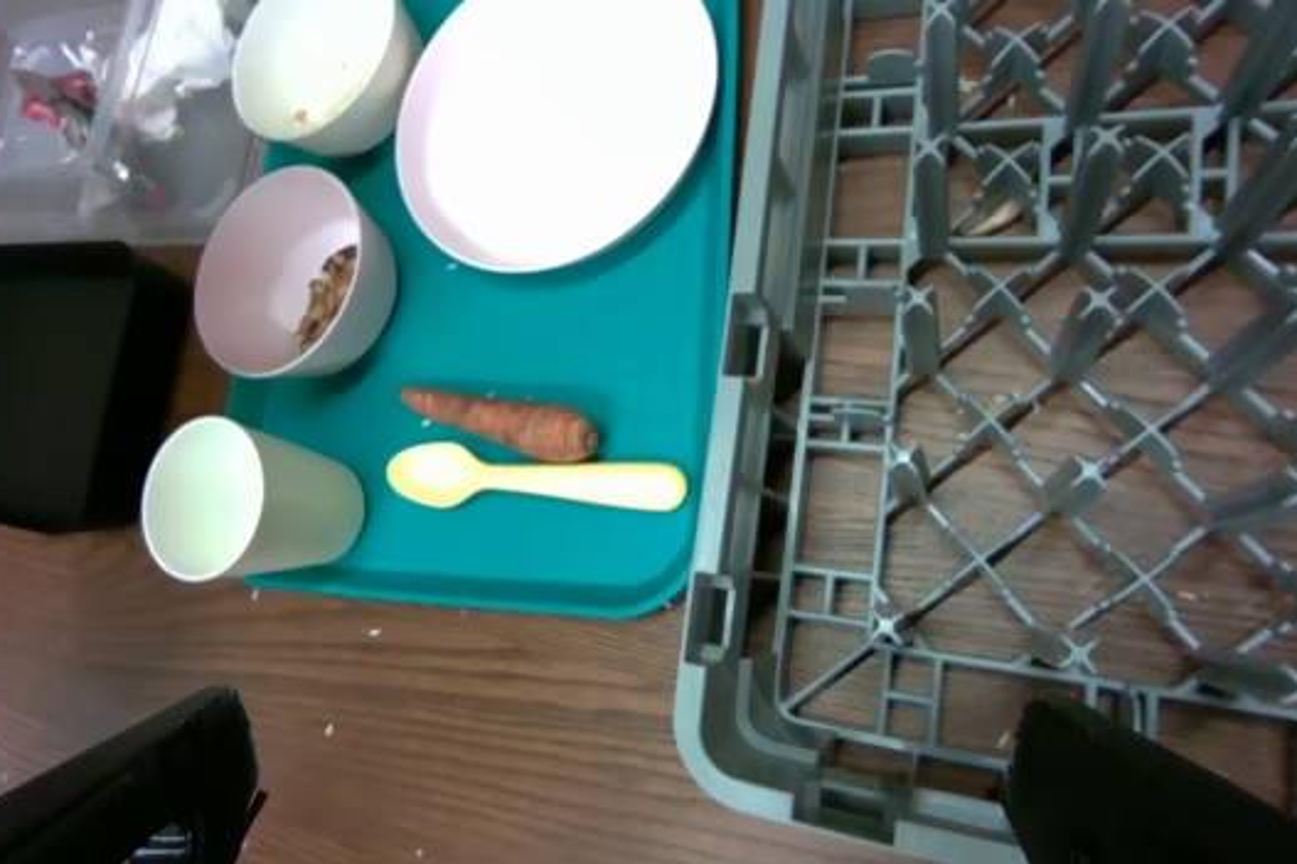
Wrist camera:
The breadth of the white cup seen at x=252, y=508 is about 6.5cm.
